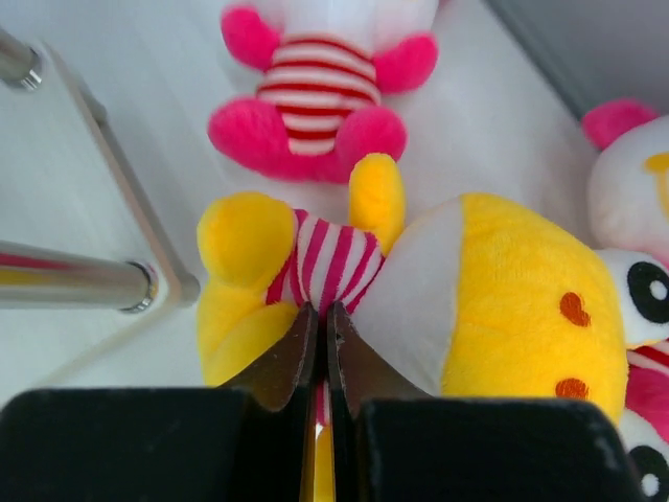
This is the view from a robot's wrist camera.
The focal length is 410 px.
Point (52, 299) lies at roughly 16.3 centimetres from the camera.
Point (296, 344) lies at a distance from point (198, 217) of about 22.7 centimetres.
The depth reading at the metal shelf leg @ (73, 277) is 17.2 centimetres.
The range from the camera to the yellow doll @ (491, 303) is 14.7 centimetres.
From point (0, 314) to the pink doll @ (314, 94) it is 22.5 centimetres.
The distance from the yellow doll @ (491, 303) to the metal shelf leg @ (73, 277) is 16.9 centimetres.
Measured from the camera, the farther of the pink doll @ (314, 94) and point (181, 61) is point (181, 61).
